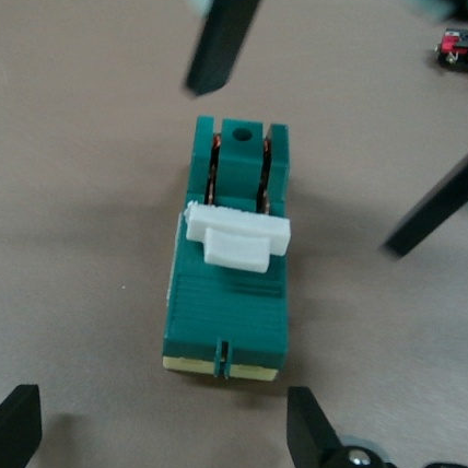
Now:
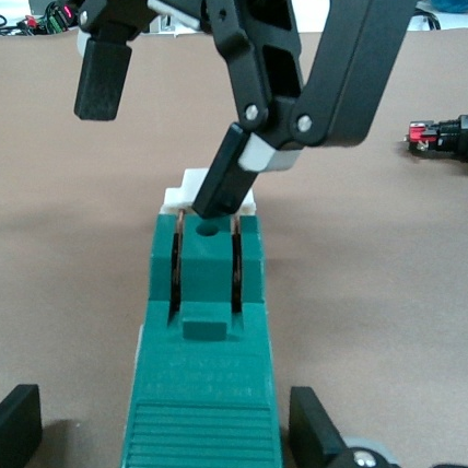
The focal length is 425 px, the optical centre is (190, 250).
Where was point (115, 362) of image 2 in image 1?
[152, 241]
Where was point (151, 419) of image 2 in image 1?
[190, 285]
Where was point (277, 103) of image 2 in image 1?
moved
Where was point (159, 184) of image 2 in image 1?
hidden
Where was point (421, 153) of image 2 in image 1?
[449, 65]
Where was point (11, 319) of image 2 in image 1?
[61, 199]
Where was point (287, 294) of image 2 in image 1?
[300, 195]
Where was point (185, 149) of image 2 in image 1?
hidden
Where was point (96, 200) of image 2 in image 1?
[129, 90]
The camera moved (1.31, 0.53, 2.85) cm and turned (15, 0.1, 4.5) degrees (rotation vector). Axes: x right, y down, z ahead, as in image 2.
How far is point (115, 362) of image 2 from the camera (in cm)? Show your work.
Match in image 1: (152, 241)
Lens distortion: small
With the camera's turn undone = (152, 241) rotated by (-15, -0.1, -4.5) degrees = (154, 357)
Shift in x = 154 - 115 = 39 px
Pixels from centre = 154 - 190 = -36 px
Depth = (focal length · move right - pixels from centre · move ahead) / shift = (425 · 1.31 - (-36) · 2.85) / 39 = (556.75 - (-102.6)) / 39 = 659.35 / 39 = 16.9 cm
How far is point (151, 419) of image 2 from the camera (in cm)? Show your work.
Match in image 1: (190, 285)
Lens distortion: small
With the camera's turn undone = (190, 285) rotated by (-15, -0.1, -4.5) degrees = (197, 402)
Shift in x = 197 - 151 = 46 px
Pixels from centre = 197 - 190 = 7 px
Depth = (focal length · move right - pixels from centre · move ahead) / shift = (425 · 1.31 - 7 · 2.85) / 46 = (556.75 - 19.95) / 46 = 536.8 / 46 = 11.7 cm
